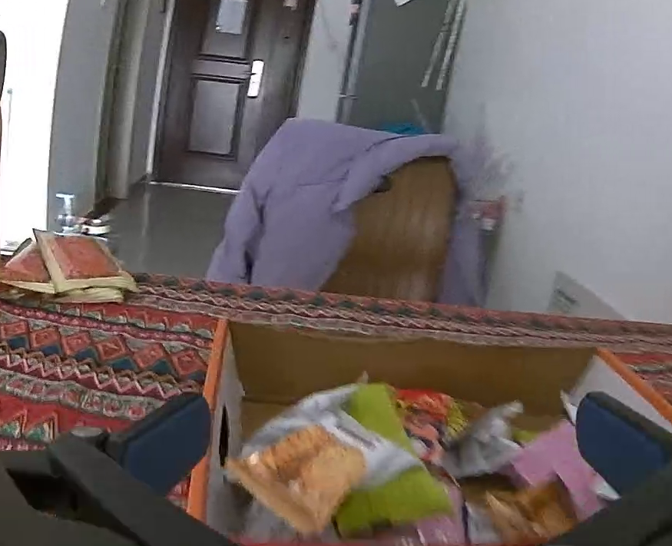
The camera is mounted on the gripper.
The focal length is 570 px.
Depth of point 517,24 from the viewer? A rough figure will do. 7 feet.
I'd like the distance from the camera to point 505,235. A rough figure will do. 7 feet.
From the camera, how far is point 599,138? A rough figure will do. 5 feet.
